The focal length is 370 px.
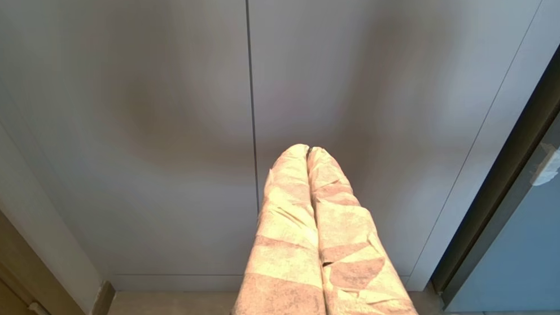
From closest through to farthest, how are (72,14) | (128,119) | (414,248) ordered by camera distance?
(72,14) < (128,119) < (414,248)

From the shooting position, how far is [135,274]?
1.16 m

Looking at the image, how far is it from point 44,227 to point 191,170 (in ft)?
1.29

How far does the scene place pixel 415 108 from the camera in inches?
28.80

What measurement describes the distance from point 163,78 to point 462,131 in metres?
0.60

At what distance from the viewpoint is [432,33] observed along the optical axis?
62.9cm

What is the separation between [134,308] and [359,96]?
1.01 meters

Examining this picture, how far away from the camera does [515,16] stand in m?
0.61

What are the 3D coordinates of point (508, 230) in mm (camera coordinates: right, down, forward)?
(534, 171, 861)

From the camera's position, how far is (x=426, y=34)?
0.63m

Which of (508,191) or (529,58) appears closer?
(529,58)

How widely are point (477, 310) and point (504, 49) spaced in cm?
87.0

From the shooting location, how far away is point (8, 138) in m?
0.75

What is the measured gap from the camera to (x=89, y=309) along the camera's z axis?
108.9cm

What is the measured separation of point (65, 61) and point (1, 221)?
0.36m

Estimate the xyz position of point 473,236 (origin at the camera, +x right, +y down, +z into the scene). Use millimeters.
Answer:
(511, 209, 973)

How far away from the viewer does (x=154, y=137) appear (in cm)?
76.9

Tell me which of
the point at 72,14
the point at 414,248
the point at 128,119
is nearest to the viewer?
the point at 72,14

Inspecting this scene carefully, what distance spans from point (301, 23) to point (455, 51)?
27.2 cm

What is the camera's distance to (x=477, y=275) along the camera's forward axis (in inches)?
39.56

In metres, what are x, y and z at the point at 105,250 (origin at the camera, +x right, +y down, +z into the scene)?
(-0.515, 0.273, 1.060)

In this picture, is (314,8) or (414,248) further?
(414,248)

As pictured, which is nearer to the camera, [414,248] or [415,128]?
[415,128]
